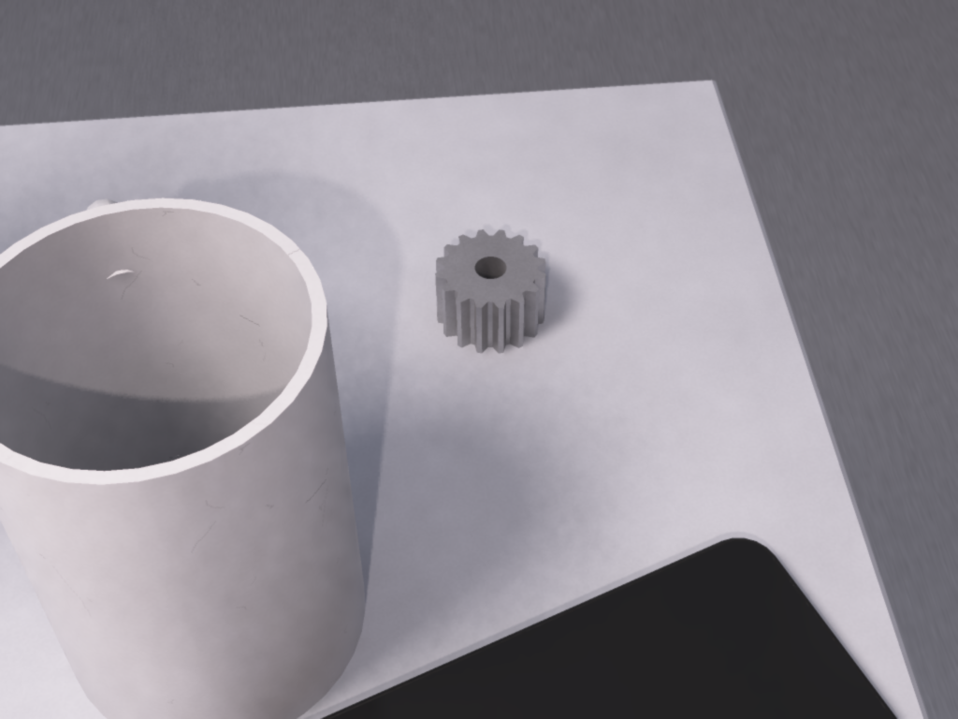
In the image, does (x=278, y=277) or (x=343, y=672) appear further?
(x=343, y=672)

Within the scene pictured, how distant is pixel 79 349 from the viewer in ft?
1.041

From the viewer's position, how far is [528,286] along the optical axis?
404 millimetres

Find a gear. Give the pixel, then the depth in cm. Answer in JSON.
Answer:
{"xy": [490, 290], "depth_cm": 40.3}

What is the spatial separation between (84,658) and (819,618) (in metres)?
0.179

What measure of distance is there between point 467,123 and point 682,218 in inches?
3.45

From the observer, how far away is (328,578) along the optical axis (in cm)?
31.1

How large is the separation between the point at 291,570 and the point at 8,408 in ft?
0.239

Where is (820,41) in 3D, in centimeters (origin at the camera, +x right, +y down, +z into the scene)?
(42.9, -39.8, 170.7)

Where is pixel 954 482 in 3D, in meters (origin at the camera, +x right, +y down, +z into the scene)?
(0.440, 0.114, 1.261)

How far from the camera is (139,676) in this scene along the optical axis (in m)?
0.304

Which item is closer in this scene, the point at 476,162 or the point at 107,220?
the point at 107,220

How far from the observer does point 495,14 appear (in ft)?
5.742

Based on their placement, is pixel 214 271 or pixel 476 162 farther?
pixel 476 162

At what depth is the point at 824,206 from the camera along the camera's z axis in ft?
4.948

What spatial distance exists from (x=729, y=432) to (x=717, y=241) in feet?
0.260

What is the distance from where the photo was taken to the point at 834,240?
57.99 inches

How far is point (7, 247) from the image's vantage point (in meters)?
0.446
